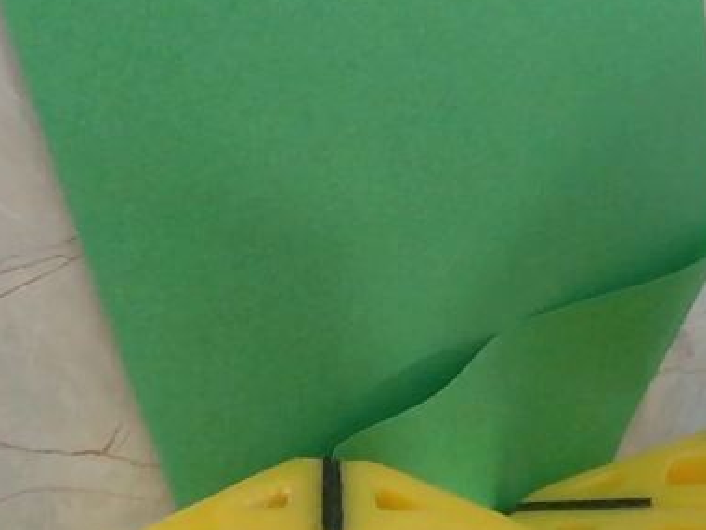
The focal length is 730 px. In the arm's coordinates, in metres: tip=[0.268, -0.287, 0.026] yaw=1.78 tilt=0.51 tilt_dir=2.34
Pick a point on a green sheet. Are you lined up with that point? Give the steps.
Green sheet: at (361, 38)
Going straight down, the gripper lands at: (307, 473)
Offset right in the picture ≈ 0.007 m
Offset up in the picture ≈ 0.059 m
Picture right, in the arm's axes = (cos(yaw), sin(yaw)) = (cos(1.78), sin(1.78)) = (-0.208, 0.978)
Picture up, in the arm's axes = (-sin(yaw), cos(yaw)) = (-0.978, -0.208)
Move = offset right · picture right + offset up · picture up = 0.007 · (-0.208, 0.978) + 0.059 · (-0.978, -0.208) = (-0.059, -0.005) m
New position = tip + move = (0.268, -0.287) + (-0.059, -0.005) = (0.209, -0.292) m
Distance to move = √((-0.059)² + (-0.005)²) = 0.059 m
Lined up (within 0.02 m)? 0.059 ≥ 0.02, so no
